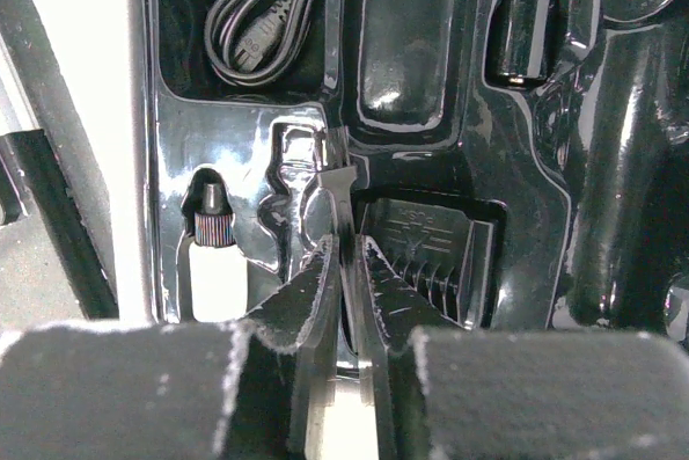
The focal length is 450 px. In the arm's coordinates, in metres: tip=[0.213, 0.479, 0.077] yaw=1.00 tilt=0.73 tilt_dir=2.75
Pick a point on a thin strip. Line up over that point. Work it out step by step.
Thin strip: pixel (337, 195)
Spot straight below the gripper: (349, 239)
Error right in the image ~ -0.003 m
Error up in the image ~ 0.016 m
Image right, in the arm's axes = (cos(yaw), sin(yaw)) = (cos(1.00), sin(1.00)) = (0.540, 0.841)
Image up, in the arm's axes = (-sin(yaw), cos(yaw)) = (-0.841, 0.540)
Move = error right * image right + error up * image up = -0.003 * (0.540, 0.841) + 0.016 * (-0.841, 0.540) = (-0.015, 0.006) m
New position = tip + move = (0.213, 0.479) + (-0.015, 0.006) = (0.198, 0.485) m
Distance to move = sqrt((-0.015)**2 + 0.006**2) = 0.016 m
Lined up to begin with (within 0.02 m)? 0.016 < 0.02, so yes
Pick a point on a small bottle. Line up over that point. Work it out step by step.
Small bottle: pixel (213, 253)
Spot straight below the gripper: (349, 239)
Error right in the image ~ -0.051 m
Error up in the image ~ -0.008 m
Image right, in the arm's axes = (cos(yaw), sin(yaw)) = (cos(1.00), sin(1.00)) = (0.540, 0.841)
Image up, in the arm's axes = (-sin(yaw), cos(yaw)) = (-0.841, 0.540)
Move = error right * image right + error up * image up = -0.051 * (0.540, 0.841) + (-0.008) * (-0.841, 0.540) = (-0.021, -0.047) m
New position = tip + move = (0.213, 0.479) + (-0.021, -0.047) = (0.192, 0.432) m
Distance to move = sqrt((-0.021)**2 + (-0.047)**2) = 0.051 m
Lined up to begin with (within 0.02 m)? 0.051 >= 0.02, so no
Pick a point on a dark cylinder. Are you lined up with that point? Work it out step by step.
Dark cylinder: pixel (527, 4)
Spot straight below the gripper: (349, 239)
Error right in the image ~ 0.054 m
Error up in the image ~ 0.074 m
Image right, in the arm's axes = (cos(yaw), sin(yaw)) = (cos(1.00), sin(1.00)) = (0.540, 0.841)
Image up, in the arm's axes = (-sin(yaw), cos(yaw)) = (-0.841, 0.540)
Move = error right * image right + error up * image up = 0.054 * (0.540, 0.841) + 0.074 * (-0.841, 0.540) = (-0.033, 0.085) m
New position = tip + move = (0.213, 0.479) + (-0.033, 0.085) = (0.180, 0.564) m
Distance to move = sqrt((-0.033)**2 + 0.085**2) = 0.091 m
Lined up (within 0.02 m)? 0.091 >= 0.02, so no
